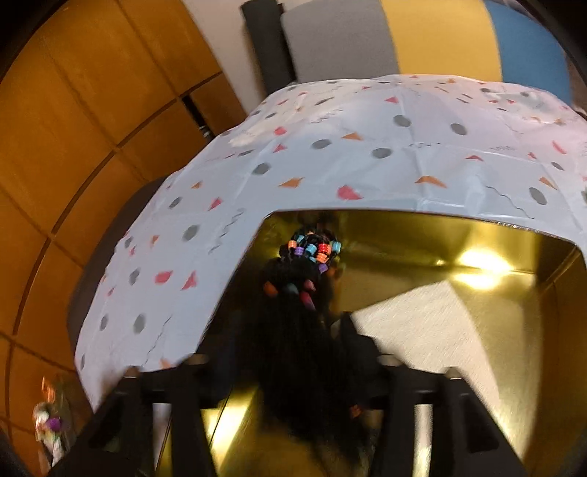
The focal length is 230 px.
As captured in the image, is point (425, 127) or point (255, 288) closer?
point (255, 288)

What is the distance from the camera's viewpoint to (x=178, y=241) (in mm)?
309

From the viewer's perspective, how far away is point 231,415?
0.475 feet

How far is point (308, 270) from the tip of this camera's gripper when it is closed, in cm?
4.0

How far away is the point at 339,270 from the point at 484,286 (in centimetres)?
12.7

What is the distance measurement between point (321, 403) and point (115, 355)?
0.317 meters

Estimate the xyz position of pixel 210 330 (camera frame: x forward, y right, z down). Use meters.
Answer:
(0.139, -0.054, 0.050)

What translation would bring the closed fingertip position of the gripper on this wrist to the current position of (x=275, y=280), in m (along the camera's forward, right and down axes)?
(0.030, -0.012, -0.020)

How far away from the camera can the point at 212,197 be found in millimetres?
339

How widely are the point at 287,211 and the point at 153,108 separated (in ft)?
3.033

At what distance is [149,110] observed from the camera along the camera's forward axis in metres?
0.630

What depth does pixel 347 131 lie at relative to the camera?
1.033ft

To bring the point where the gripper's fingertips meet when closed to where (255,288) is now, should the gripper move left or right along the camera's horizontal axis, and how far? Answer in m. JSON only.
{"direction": "left", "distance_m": 0.028}

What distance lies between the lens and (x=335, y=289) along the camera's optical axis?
0.586 ft

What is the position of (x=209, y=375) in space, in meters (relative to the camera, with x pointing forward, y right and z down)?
(0.070, -0.030, 0.043)

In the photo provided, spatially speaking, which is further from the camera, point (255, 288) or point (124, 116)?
point (124, 116)

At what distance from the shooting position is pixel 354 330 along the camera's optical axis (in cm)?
9.3

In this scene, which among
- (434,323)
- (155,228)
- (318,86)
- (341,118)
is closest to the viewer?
(434,323)

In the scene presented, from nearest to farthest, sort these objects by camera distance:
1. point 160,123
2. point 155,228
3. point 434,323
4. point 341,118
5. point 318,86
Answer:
point 434,323, point 341,118, point 155,228, point 318,86, point 160,123

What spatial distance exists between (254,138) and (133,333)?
0.427 meters

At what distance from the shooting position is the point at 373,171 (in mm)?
242

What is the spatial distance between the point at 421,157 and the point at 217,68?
1.236 meters

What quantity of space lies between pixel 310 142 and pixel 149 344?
36.8cm

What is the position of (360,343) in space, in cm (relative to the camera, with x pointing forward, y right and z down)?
(8.5, 2.9, 3.6)

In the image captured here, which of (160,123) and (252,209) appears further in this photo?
(160,123)

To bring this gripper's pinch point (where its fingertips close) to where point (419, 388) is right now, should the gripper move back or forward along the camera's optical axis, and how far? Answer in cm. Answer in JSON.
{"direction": "back", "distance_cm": 6.9}

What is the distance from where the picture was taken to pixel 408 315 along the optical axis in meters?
0.128
